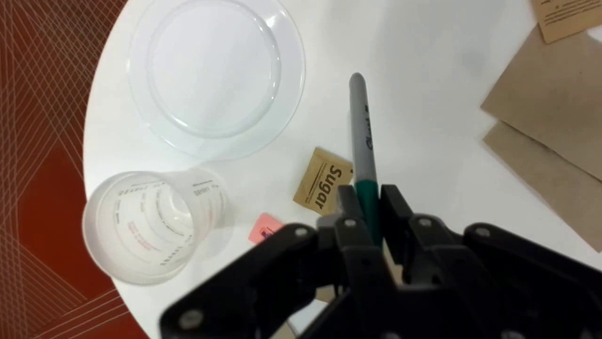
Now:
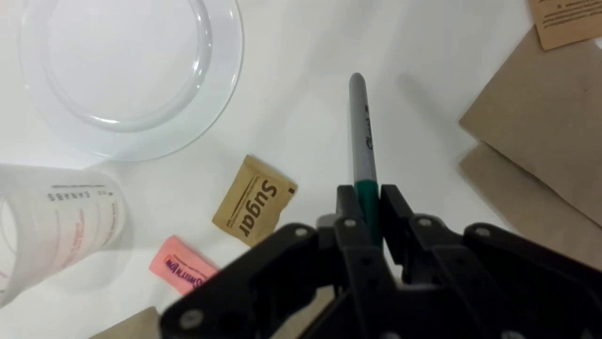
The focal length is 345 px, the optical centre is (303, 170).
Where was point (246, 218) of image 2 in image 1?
[320, 195]
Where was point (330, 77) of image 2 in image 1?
[376, 80]
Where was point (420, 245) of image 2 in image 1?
on the gripper
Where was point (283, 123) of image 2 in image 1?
[342, 120]
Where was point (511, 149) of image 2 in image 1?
[523, 124]
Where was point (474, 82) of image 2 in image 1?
[491, 74]
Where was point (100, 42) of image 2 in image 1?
[194, 70]
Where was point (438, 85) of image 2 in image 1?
[462, 79]
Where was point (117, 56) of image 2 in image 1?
[207, 80]
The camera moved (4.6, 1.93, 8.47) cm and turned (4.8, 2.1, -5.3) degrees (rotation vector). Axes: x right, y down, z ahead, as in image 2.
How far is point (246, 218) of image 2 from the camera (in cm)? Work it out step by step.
Match in image 1: (320, 195)
Lens distortion: small
Corrected for the turn = (320, 195) rotated by (-4.8, -2.1, 5.3) degrees = (304, 225)
Parallax in x = 304 - 246 = 58 px
Pixels from centre = 304 - 303 = 1 px
Depth = (focal length × move right - pixels from centre × move ahead) / parallax = (345 × 4.6 - 1 × 8.47) / 58 = (1587 - 8.47) / 58 = 1578.53 / 58 = 27.2 cm
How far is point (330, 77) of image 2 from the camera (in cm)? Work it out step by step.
Match in image 1: (376, 80)
Lens distortion: small
Corrected for the turn = (376, 80) rotated by (-4.8, -2.1, 5.3) degrees = (368, 117)
Parallax in y = 117 - 77 = 40 px
Pixels from centre = 117 - 170 = -53 px
Depth = (focal length × move down - pixels from centre × move ahead) / parallax = (345 × 1.93 - (-53) × 8.47) / 40 = (665.85 - (-448.91)) / 40 = 1114.76 / 40 = 27.9 cm
